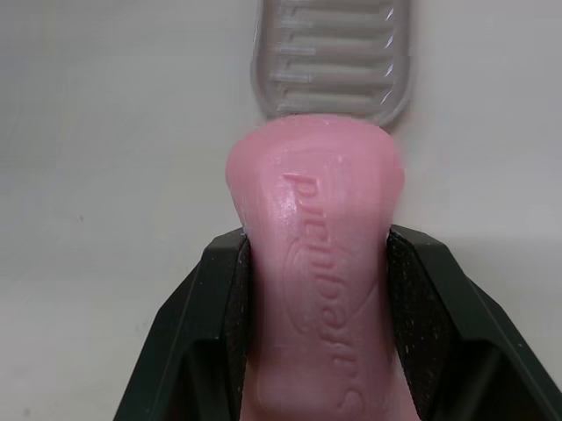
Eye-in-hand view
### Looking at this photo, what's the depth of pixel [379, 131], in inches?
Approximately 4.0 in.

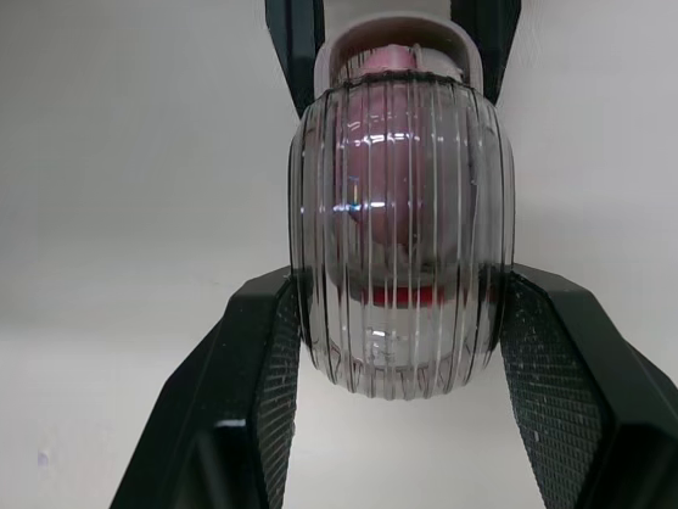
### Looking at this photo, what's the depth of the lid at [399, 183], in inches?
Approximately 3.2 in.

